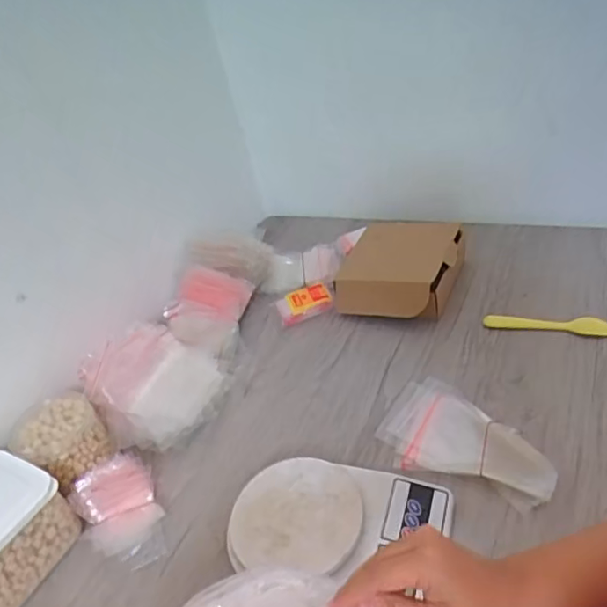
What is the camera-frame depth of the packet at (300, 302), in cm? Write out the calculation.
Opposite edges: (279, 314), (330, 292)
Actual span across the line of sight: about 8.5 cm
Apparent span = sqrt((330 - 279)^2 + (314 - 292)^2) = 56 px
Focal length: about 550 px
Distance = focal length * actual span / apparent span = 550 * 8.5 / 56 = 83.5 cm
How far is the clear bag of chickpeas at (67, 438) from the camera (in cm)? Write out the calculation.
Opposite edges: (20, 456), (85, 396)
Actual span across the line of sight: about 10.7 cm
Apparent span = sqrt((85 - 20)^2 + (456 - 396)^2) = 88 px
Distance = focal length * actual span / apparent span = 550 * 10.7 / 88 = 66.9 cm
